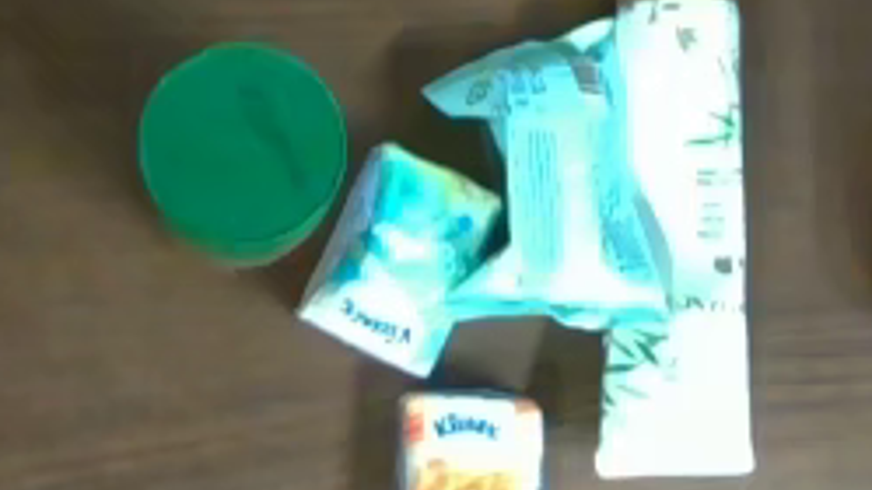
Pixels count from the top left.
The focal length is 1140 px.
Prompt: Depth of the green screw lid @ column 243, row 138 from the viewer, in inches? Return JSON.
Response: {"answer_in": 14.2}

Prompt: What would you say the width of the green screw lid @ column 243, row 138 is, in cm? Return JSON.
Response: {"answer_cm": 6.3}

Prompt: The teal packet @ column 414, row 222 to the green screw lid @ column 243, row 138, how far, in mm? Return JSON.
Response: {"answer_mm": 83}

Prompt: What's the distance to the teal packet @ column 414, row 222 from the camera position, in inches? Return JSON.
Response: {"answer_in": 16.5}

